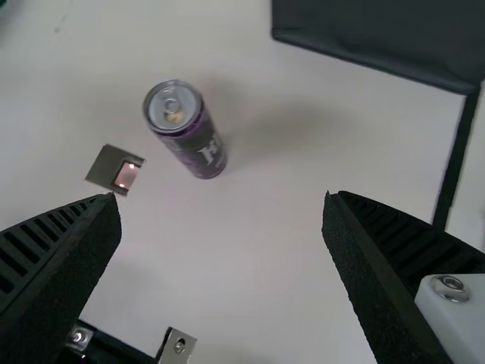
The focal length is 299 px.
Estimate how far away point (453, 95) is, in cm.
40.3
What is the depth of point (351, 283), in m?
0.089
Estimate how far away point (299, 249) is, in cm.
37.0
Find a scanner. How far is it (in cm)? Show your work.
Location: (106, 169)
Edges: (105, 188), (124, 150)
Apparent span = √((124 - 105)² + (188 - 150)²) = 42 px
Actual span ≈ 6.0 cm
Distance = focal length · actual span / apparent span = 299 · 6.0 / 42 = 42.7 cm
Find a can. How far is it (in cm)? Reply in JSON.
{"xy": [186, 133], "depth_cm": 26.8}
